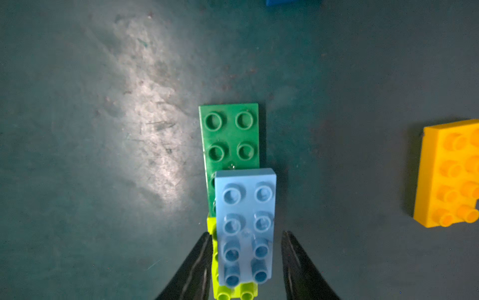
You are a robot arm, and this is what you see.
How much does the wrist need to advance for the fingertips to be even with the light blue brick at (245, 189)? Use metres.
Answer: 0.008m
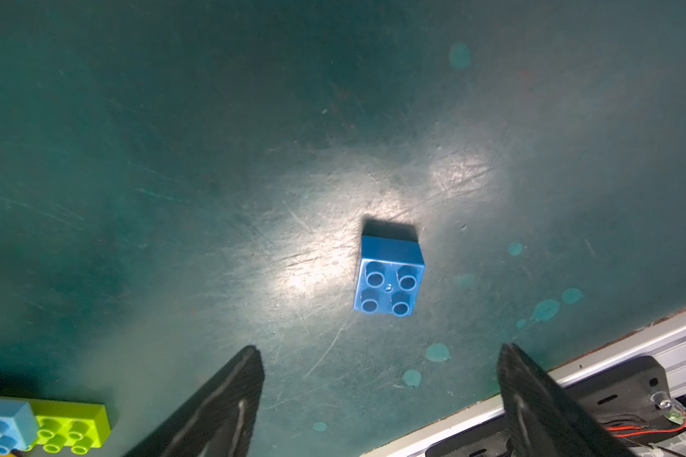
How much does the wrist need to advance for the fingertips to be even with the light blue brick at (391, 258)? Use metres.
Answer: 0.049m
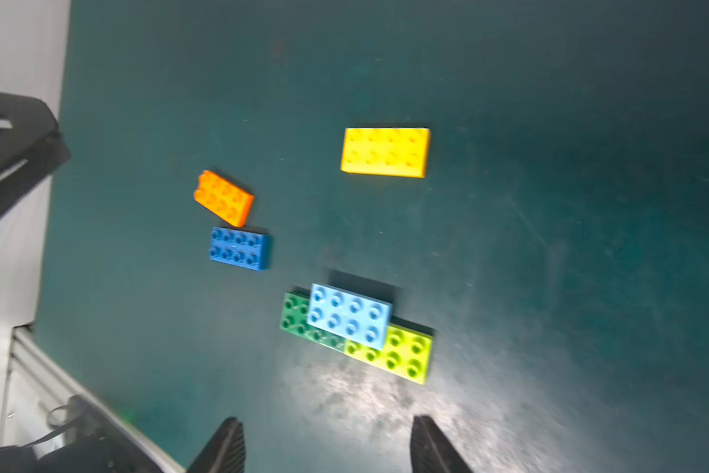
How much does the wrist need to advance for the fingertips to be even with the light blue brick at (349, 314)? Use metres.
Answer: 0.150m
